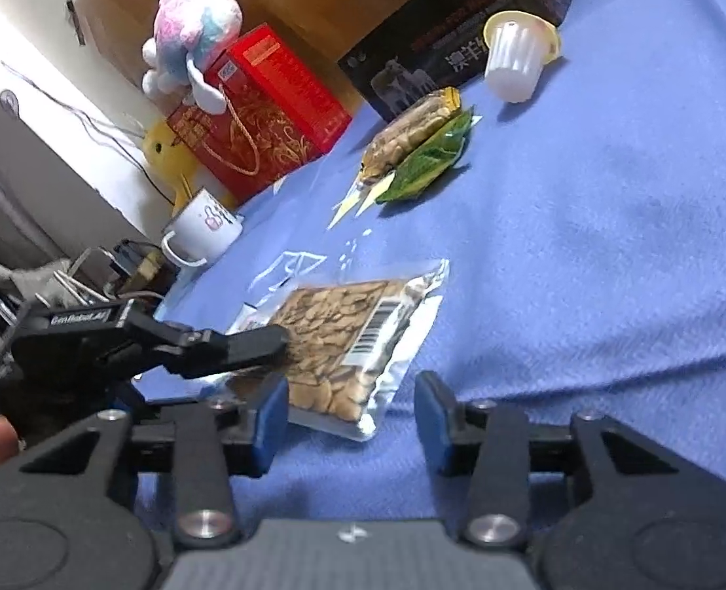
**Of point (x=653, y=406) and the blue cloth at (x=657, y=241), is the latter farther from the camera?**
yes

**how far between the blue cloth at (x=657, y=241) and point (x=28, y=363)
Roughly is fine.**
27 centimeters

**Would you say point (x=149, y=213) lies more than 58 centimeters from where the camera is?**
yes

